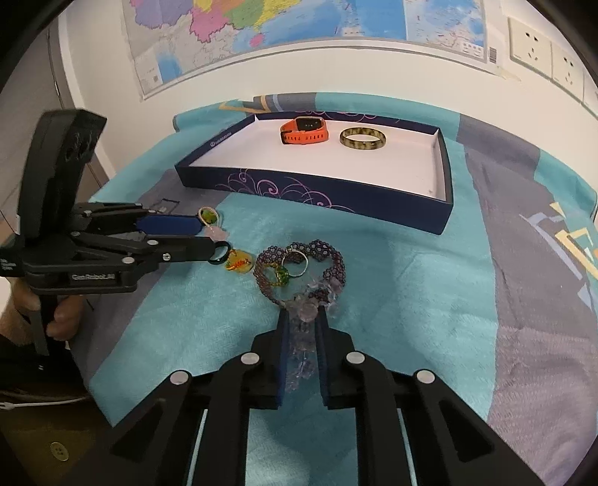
Input: the depth at the navy tray seen at (429, 215)? I need it in inches. Just the number.
Output: 5.8
Input: Verify: the point at (313, 451) has smaller depth from the camera than the point at (150, 332). (Y/N)
Output: Y.
Input: Can you tell me whether the point at (461, 346) or the point at (118, 345) is closer to the camera?
Output: point at (461, 346)
Input: In this picture, how far from the camera is the point at (179, 241)? I need it in inches. Just the number.
Output: 5.6
Input: Tell me how far it is between the navy tray seen at (429, 215) and the point at (463, 289). I need it in inches. Just the number.
Output: 2.3
Input: How far into the scene is the point at (406, 294), counting from the camera? I need it in inches. Just the number.
Output: 5.2
